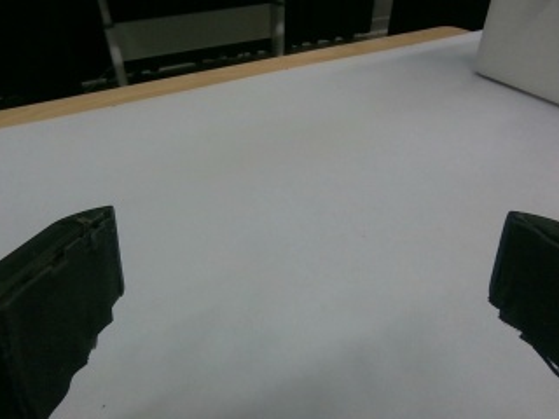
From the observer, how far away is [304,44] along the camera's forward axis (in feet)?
8.123

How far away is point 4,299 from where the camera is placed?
55mm

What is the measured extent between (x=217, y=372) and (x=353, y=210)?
0.135 metres

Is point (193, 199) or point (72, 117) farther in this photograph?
point (72, 117)

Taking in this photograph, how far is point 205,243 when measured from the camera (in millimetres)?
227

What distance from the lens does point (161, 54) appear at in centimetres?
164.5

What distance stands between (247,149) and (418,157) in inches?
5.39

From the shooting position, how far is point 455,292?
0.659ft

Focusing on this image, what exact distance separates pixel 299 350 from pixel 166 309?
69mm

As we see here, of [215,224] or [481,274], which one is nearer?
[481,274]

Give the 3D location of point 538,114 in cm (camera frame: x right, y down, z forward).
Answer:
(24.7, -9.1, 36.5)

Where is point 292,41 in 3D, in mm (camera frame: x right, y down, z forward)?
(82, -1079, 2427)

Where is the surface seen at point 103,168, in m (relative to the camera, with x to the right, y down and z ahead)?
(-0.135, -0.031, 0.287)

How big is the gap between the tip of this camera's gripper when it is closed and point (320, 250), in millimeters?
112

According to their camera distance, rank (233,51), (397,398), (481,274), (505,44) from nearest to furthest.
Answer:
(397,398), (481,274), (505,44), (233,51)

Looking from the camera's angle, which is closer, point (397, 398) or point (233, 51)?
point (397, 398)

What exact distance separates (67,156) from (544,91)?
0.448 meters

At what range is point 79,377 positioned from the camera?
0.162m

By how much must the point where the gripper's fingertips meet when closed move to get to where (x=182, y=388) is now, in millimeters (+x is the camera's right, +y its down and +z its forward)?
(-48, 69, 46)

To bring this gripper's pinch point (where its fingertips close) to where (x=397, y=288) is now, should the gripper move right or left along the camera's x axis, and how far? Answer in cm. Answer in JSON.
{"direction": "right", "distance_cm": 5.5}

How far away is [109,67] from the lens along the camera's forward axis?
1.820 m

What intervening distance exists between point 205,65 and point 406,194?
2.113m

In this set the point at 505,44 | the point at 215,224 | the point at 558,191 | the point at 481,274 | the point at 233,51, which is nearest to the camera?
the point at 481,274

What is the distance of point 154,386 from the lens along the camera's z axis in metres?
0.160

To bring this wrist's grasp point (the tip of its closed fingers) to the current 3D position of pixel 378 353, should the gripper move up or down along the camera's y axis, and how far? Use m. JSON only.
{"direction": "down", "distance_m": 0.058}

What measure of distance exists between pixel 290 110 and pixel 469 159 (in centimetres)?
16.2

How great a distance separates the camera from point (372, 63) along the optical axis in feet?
1.540
